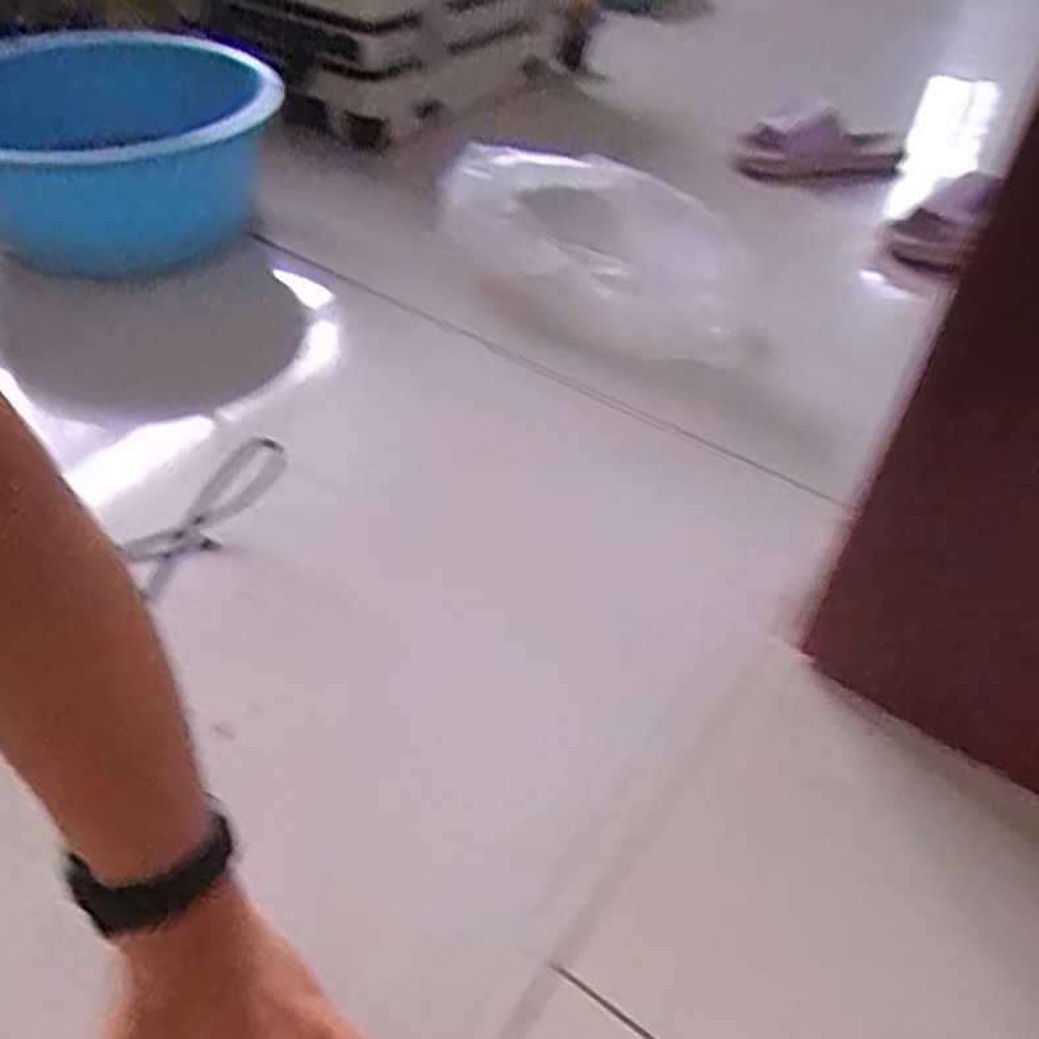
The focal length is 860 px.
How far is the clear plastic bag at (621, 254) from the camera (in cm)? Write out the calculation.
Opposite edges: (446, 167), (764, 343)
Physical span: about 35.1 cm
Apparent span = sqrt((764 - 446)^2 + (343 - 167)^2) = 363 px
Depth = focal length * physical span / apparent span = 860 * 35.1 / 363 = 83.2 cm
